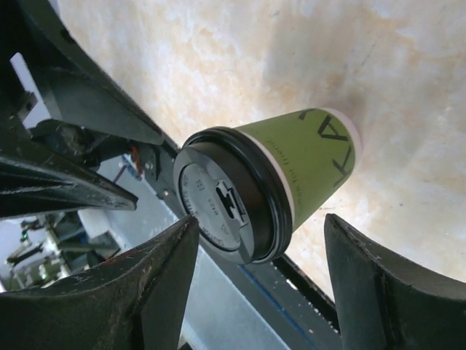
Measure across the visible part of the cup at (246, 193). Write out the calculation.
Physical span ~ 12.0 cm
Edges: (182, 206), (352, 172)
Apparent span = sqrt((352 - 182)**2 + (206 - 172)**2) = 173 px
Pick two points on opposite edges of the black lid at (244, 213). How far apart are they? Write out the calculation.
Physical span ~ 8.5 cm
Edges: (194, 135), (273, 258)
Apparent span = sqrt((273 - 194)**2 + (258 - 135)**2) = 146 px
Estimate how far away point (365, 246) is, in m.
0.10
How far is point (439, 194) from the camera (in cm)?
21.2
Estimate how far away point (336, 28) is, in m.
0.22
